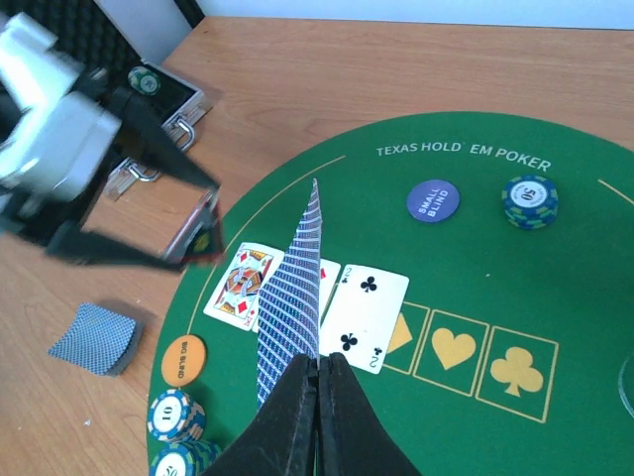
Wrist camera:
### In the camera view, does sliding the thin card at <362, 316> away from the orange chip at <183, 359> mean moving it left or right?
right

### If the orange chip at <183, 359> were shoved sideways into the purple chip at <434, 198>, which side of the orange chip at <183, 359> would take the hit, right or left, as the camera sees it?
right

